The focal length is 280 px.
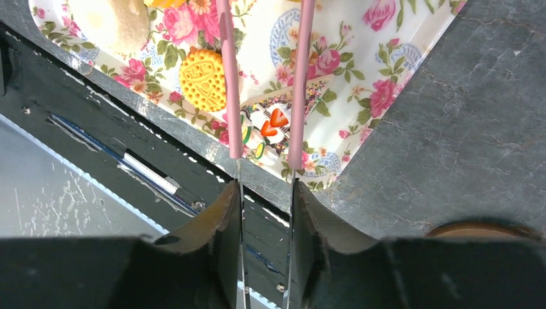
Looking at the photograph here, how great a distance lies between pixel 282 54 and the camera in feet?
0.642

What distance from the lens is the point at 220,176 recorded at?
0.270 m

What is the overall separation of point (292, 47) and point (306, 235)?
0.147 m

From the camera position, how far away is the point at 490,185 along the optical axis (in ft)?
0.622

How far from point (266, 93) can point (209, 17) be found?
0.067 m

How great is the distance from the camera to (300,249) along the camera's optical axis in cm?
9.5

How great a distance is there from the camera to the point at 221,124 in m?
0.236

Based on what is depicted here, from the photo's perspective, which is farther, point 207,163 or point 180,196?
point 180,196

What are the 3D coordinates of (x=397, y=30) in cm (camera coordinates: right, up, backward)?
(7.6, 7.5, -16.6)

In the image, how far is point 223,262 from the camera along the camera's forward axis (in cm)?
7.0

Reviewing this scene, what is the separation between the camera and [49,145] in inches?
13.13

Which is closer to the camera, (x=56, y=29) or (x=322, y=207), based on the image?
(x=322, y=207)

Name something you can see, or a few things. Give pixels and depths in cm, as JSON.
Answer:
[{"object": "tray", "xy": [386, 58], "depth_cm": 17.5}, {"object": "yellow biscuit", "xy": [202, 77], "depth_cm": 21.2}, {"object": "strawberry slice cake", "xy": [273, 123], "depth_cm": 17.7}]

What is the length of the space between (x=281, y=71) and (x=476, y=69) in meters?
0.121

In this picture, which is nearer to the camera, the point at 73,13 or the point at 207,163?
the point at 73,13

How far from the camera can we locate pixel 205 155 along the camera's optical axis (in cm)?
26.3

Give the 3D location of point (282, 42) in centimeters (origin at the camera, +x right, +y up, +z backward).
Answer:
(0.7, 7.8, -19.2)

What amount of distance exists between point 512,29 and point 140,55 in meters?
0.260
